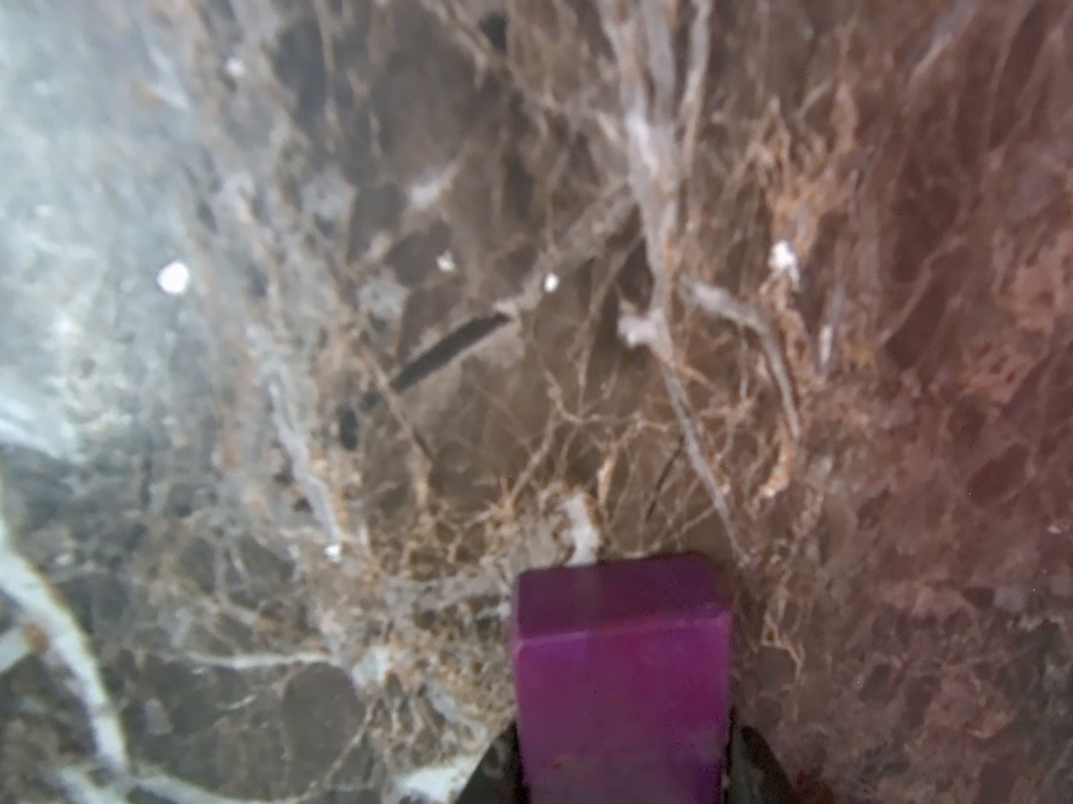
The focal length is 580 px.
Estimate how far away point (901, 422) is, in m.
0.086
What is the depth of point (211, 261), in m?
0.064
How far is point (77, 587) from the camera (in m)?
0.075
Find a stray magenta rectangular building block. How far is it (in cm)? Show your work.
Pixel: (620, 628)
Edges: (519, 740), (725, 740)
Size in pixels = 725 - 519 = 206 px
Real size ≈ 2.9 cm
Distance = focal length × real size / size in pixels = 580 × 2.9 / 206 = 8.2 cm
